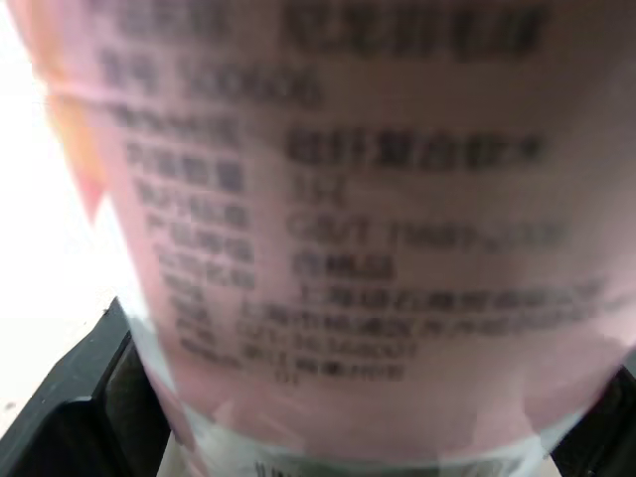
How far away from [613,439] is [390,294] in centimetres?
4.8

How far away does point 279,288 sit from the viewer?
1.90 inches

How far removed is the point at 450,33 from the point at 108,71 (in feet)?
0.115

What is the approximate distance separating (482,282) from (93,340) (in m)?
0.060

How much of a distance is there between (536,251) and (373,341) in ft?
0.072

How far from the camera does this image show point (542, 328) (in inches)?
1.96

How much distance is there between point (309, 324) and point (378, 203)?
1.8 centimetres

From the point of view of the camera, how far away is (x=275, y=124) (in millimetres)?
40

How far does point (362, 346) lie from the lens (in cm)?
5.0

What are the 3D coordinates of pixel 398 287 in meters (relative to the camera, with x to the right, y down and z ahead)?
(0.009, 0.006, 0.046)

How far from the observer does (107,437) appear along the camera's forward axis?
59 millimetres

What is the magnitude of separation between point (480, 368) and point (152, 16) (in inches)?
2.21

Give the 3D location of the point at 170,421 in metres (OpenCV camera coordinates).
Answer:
(-0.026, 0.032, 0.068)

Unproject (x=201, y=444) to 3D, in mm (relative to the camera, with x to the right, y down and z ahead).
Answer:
(-19, 34, 64)

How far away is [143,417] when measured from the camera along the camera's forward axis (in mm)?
65

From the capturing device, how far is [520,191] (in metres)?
0.041

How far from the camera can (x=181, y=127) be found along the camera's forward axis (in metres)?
0.042

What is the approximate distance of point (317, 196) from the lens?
0.139 feet
